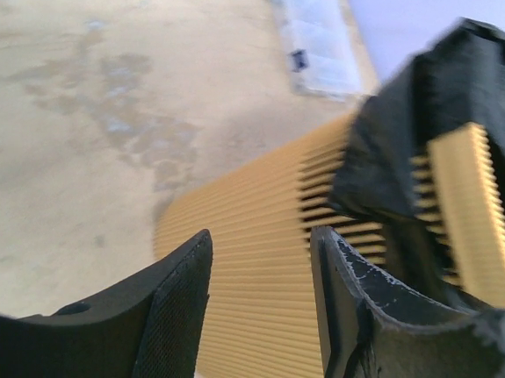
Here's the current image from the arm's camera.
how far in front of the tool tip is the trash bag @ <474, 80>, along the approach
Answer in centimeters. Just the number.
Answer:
5.4
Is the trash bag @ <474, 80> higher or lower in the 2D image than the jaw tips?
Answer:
higher
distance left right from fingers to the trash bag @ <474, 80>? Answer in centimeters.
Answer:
right by 8.8
